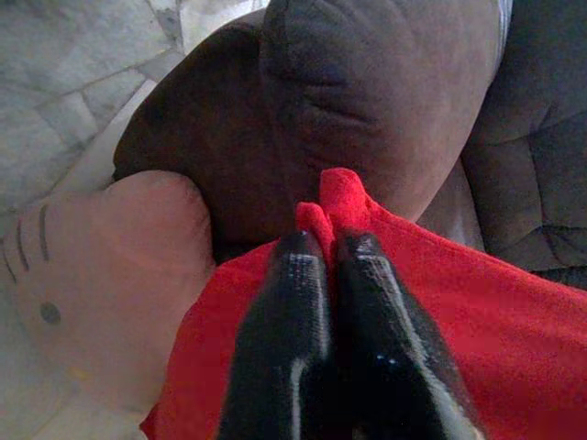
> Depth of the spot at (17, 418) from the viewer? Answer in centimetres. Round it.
Approximately 55 centimetres.
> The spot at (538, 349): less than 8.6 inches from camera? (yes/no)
yes
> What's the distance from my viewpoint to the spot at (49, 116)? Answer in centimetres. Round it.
60 centimetres.
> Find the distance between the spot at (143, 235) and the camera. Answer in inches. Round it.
Around 16 inches.
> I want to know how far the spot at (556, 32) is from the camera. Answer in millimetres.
The camera is 576 millimetres from the spot at (556, 32).
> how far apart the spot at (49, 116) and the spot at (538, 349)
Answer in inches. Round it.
28 inches
